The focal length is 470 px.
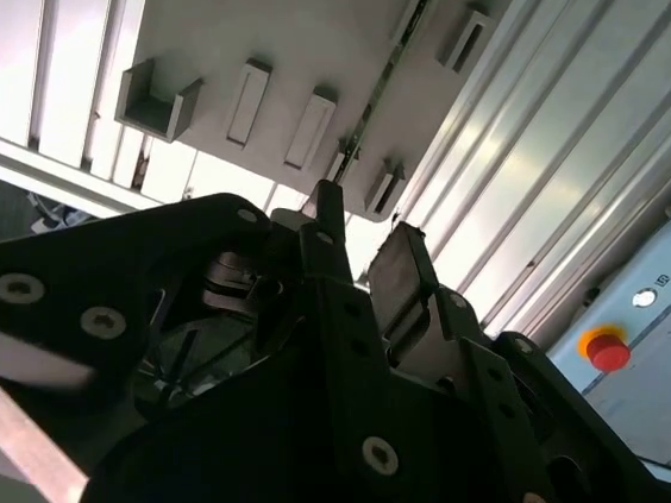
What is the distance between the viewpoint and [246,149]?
33.9cm

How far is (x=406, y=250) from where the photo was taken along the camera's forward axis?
14.3 cm

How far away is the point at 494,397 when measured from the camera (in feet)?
0.28

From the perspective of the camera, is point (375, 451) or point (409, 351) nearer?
point (375, 451)

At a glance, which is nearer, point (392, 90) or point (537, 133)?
point (392, 90)

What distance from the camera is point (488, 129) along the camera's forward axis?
0.34 meters

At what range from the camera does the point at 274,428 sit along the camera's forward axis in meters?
0.07

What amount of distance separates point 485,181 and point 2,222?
1.46m

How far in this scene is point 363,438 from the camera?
2.54 inches

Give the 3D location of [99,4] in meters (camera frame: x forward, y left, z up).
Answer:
(0.300, 0.152, 0.159)

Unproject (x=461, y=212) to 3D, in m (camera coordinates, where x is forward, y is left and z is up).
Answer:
(0.371, -0.099, 0.031)

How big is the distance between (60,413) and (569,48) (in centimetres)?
34.5

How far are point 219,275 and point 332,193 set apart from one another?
53 mm

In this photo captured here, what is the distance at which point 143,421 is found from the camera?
0.07 metres

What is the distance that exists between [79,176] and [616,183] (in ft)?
1.35

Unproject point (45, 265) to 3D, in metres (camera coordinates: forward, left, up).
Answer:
(0.071, 0.044, -0.002)

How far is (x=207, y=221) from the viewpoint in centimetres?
10.0

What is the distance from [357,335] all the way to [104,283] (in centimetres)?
4.3

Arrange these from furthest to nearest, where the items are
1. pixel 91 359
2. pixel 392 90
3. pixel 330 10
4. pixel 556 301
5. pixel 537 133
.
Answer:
pixel 556 301 > pixel 537 133 > pixel 392 90 > pixel 330 10 > pixel 91 359

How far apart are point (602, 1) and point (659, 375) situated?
0.31m

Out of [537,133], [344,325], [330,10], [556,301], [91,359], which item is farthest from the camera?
[556,301]

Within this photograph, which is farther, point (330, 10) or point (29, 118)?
point (29, 118)

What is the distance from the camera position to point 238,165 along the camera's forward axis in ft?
1.14
